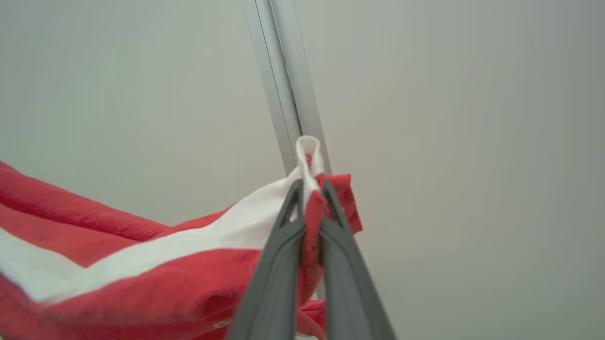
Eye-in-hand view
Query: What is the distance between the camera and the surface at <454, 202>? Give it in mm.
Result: ~366 millimetres
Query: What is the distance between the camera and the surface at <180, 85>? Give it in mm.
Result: ~445 millimetres
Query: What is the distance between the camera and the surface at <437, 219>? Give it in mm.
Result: ~376 millimetres
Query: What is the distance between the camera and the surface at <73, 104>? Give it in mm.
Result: ~509 millimetres
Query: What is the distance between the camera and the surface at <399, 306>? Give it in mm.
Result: ~415 millimetres
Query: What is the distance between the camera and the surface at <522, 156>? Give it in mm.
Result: ~333 millimetres
